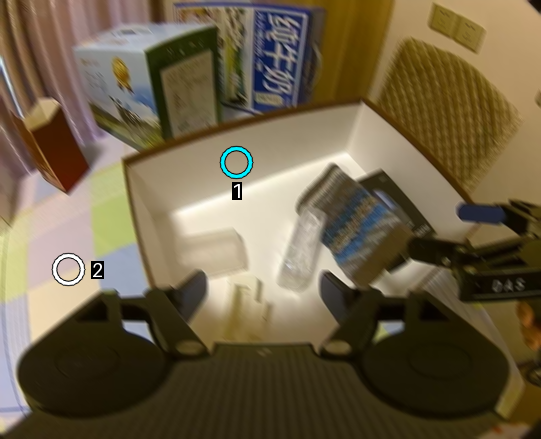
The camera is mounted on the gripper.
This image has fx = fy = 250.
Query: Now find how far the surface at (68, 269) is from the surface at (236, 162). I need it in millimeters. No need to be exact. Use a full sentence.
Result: From the surface at (236, 162) to the surface at (68, 269) it is 284 mm.
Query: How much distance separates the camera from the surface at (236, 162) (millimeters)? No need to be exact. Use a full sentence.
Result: Relative to the camera, the surface at (236, 162) sits at a depth of 318 mm.
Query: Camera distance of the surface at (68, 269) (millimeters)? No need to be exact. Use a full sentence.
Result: Relative to the camera, the surface at (68, 269) sits at a depth of 269 mm.
